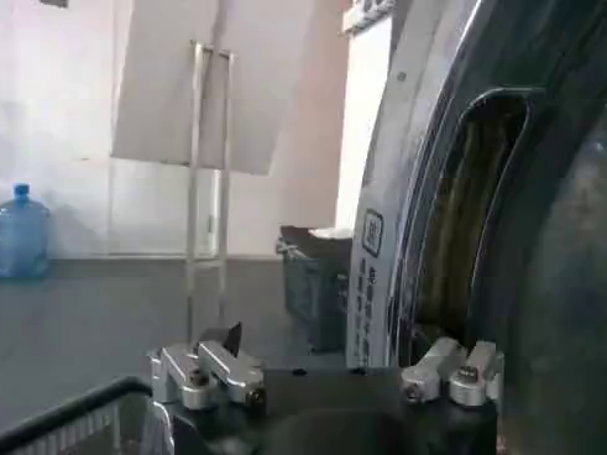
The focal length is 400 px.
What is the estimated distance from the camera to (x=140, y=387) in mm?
750

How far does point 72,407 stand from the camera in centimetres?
65.2

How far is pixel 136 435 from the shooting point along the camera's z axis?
2.402 ft

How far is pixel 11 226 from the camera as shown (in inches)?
90.60

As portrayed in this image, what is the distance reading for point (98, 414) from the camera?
0.687m
